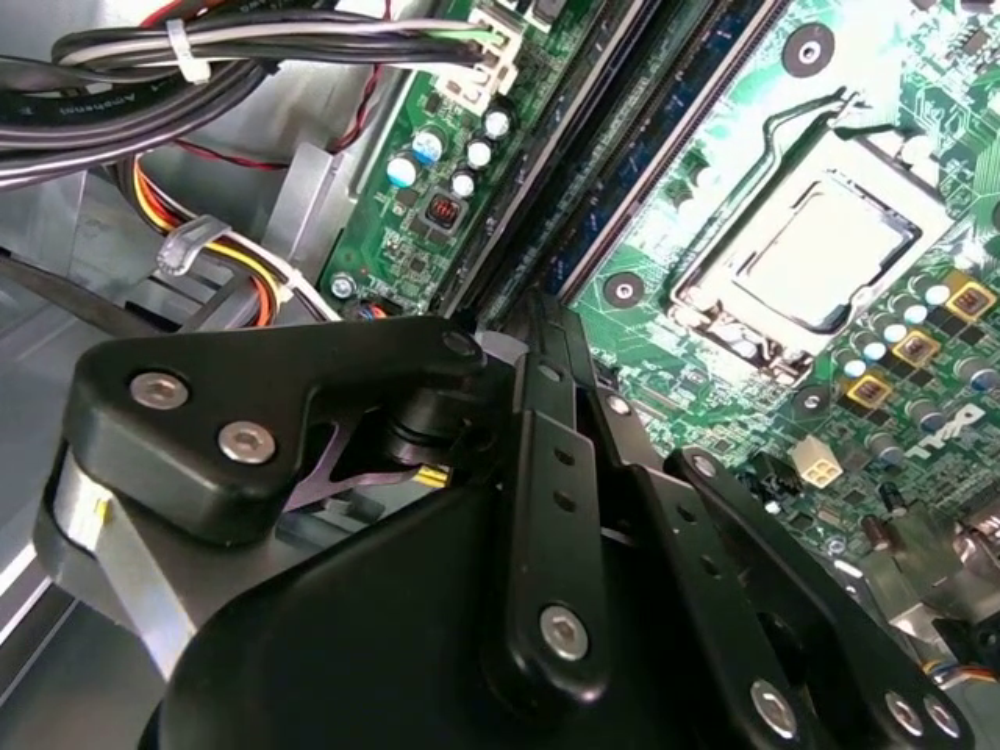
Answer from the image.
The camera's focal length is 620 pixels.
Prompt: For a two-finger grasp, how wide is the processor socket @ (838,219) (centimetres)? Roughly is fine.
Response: It's about 7 cm across.

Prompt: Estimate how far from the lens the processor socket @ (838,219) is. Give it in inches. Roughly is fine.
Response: The processor socket @ (838,219) sits about 6 in away.

